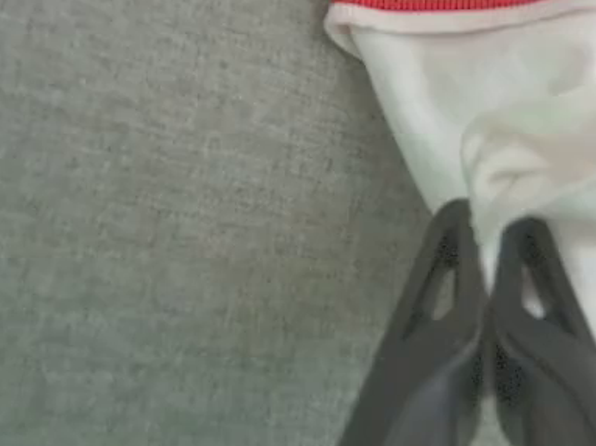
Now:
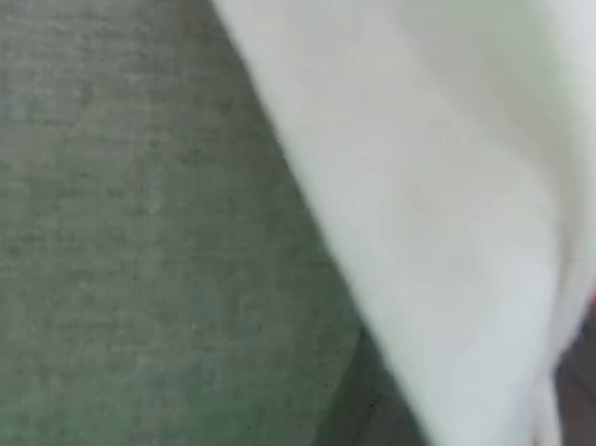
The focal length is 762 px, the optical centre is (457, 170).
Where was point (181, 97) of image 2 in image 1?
[367, 173]
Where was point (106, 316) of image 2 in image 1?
[310, 300]
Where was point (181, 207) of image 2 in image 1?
[359, 240]
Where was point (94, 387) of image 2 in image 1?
[297, 345]
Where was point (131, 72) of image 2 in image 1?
[342, 153]
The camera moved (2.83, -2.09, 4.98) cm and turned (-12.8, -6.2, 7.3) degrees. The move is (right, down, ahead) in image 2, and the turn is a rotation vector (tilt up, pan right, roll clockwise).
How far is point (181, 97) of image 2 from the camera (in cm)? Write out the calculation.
In image 1: (367, 173)
Lens distortion: small
Corrected for the turn = (367, 173) rotated by (12.8, 6.2, -7.3) degrees = (439, 7)
Shift in x = 439 - 181 = 258 px
Pixels from centre = 439 - 457 = -18 px
Depth = (focal length × move right - pixels from centre × move ahead) / shift = (762 × 2.83 - (-18) × 4.98) / 258 = (2156.46 - (-89.64)) / 258 = 2246.1 / 258 = 8.7 cm
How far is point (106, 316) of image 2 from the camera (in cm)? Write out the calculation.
In image 1: (310, 300)
Lens distortion: small
Corrected for the turn = (310, 300) rotated by (12.8, 6.2, -7.3) degrees = (402, 140)
Shift in x = 402 - 106 = 296 px
Pixels from centre = 402 - 457 = -55 px
Depth = (focal length × move right - pixels from centre × move ahead) / shift = (762 × 2.83 - (-55) × 4.98) / 296 = (2156.46 - (-273.9)) / 296 = 2430.36 / 296 = 8.2 cm
